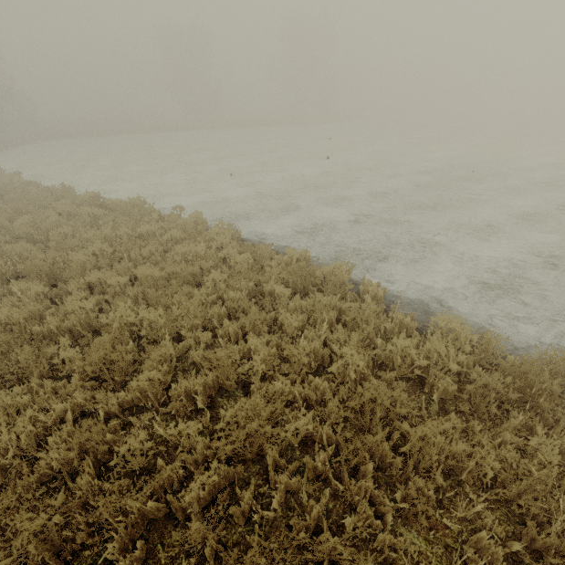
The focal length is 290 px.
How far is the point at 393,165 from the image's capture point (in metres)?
17.6

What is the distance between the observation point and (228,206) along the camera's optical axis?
11.9 m

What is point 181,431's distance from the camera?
3692mm

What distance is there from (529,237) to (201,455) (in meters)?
10.1

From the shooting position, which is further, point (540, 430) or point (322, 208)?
point (322, 208)

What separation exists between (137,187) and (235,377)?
15521 mm

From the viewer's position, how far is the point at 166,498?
306 centimetres

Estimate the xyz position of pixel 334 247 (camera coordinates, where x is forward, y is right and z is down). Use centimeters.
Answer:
(825, 147, -98)

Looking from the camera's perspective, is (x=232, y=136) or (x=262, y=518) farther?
(x=232, y=136)

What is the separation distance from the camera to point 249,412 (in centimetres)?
326

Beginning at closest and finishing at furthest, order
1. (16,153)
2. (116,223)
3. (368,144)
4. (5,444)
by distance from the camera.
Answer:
1. (5,444)
2. (116,223)
3. (368,144)
4. (16,153)

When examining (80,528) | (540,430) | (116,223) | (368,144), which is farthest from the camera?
(368,144)

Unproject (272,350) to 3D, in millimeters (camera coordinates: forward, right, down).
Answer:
(4432, -152, 1039)

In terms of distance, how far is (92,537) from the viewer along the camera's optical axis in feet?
9.01

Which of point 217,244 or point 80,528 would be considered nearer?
point 80,528

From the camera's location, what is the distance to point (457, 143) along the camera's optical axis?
25.1 m
